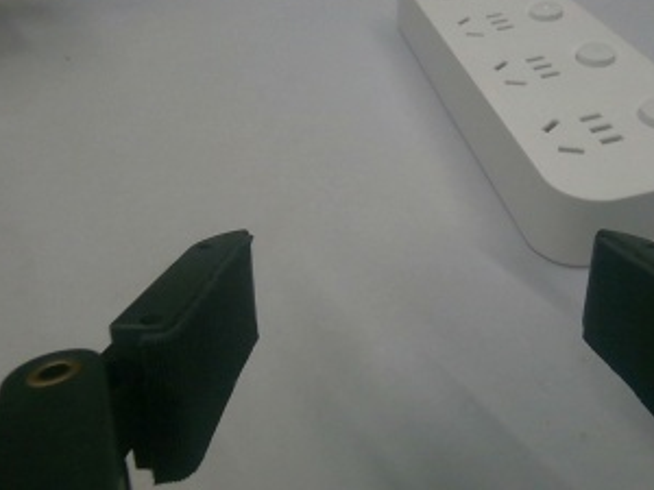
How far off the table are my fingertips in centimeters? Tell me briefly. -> The tips are 4.2 cm up.
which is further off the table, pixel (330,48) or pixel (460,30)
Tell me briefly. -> It's pixel (460,30).
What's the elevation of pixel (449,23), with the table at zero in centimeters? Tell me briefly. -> Its height is 3.1 cm.
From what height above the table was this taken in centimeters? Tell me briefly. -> The camera is at 13.1 cm.
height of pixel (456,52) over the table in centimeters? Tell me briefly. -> Its height is 3.1 cm.
